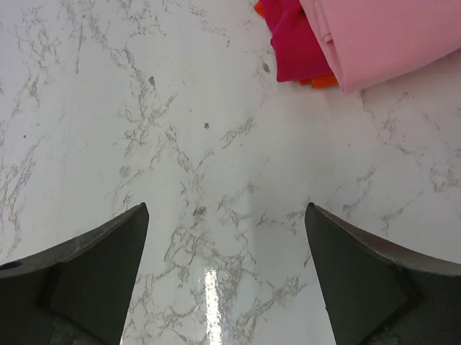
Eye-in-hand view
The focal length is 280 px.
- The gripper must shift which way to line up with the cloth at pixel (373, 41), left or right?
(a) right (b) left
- a
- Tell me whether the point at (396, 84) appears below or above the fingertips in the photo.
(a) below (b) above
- b
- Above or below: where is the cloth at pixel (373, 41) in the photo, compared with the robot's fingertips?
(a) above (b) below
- a
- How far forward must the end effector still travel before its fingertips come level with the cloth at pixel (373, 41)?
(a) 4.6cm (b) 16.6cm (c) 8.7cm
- c
